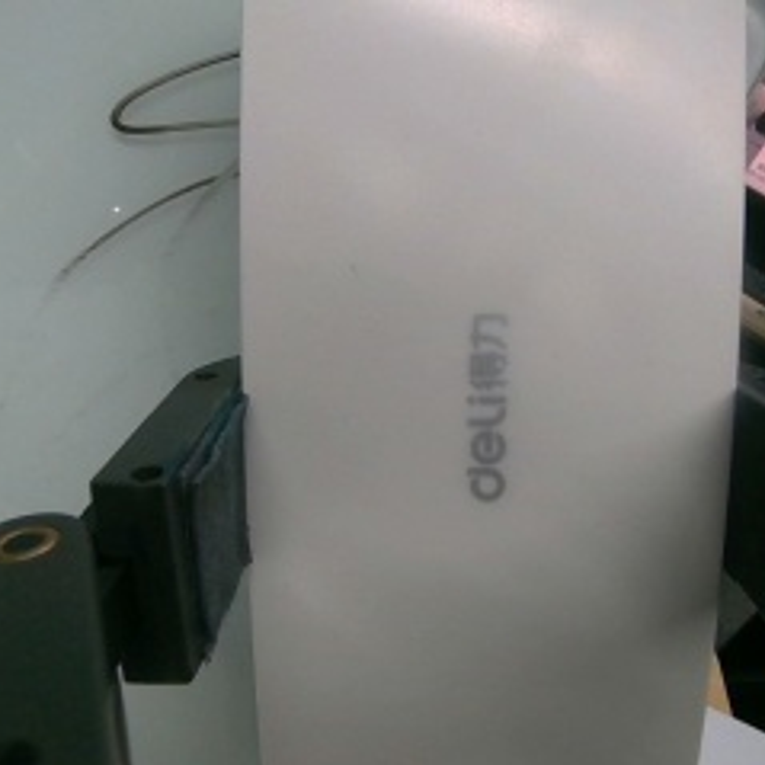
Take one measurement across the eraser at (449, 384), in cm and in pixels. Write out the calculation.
Physical size ~ 6.2 cm
Endpoints: (244, 384), (734, 384)
Size in the image = 734 - 244 = 490 px
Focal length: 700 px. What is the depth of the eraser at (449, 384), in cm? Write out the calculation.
Distance = focal length * physical size / size in the image = 700 * 6.2 / 490 = 8.9 cm
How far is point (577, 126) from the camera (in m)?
0.086
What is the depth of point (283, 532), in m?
0.091
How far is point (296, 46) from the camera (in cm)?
8.5
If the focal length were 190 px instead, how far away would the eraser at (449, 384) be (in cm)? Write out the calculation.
Distance = focal length * physical size / size in the image = 190 * 6.2 / 490 = 2.4 cm
